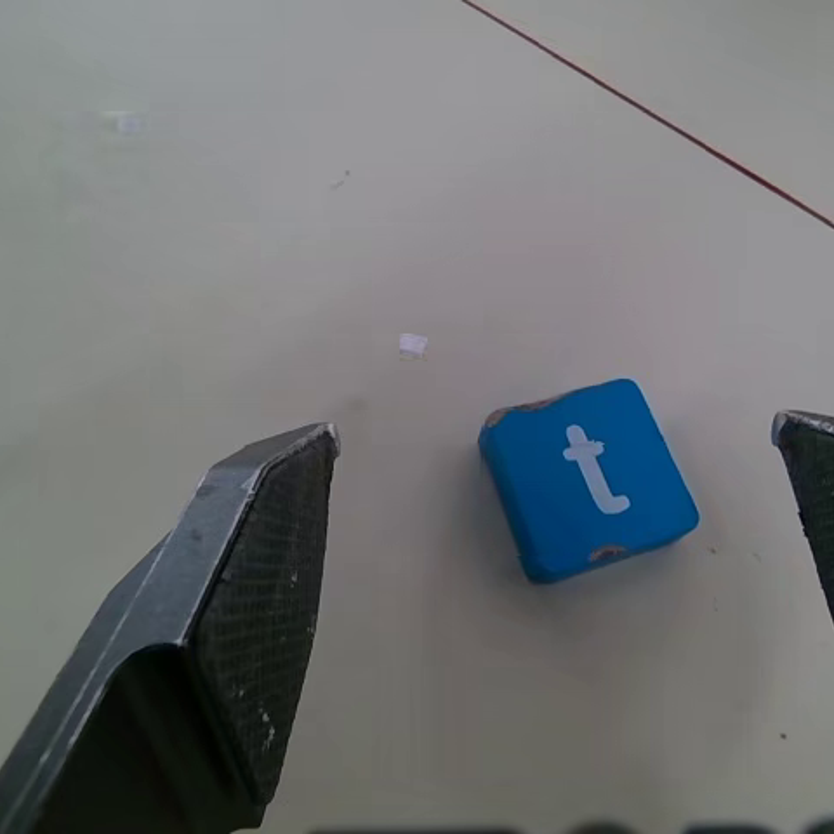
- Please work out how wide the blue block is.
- 3.1 cm
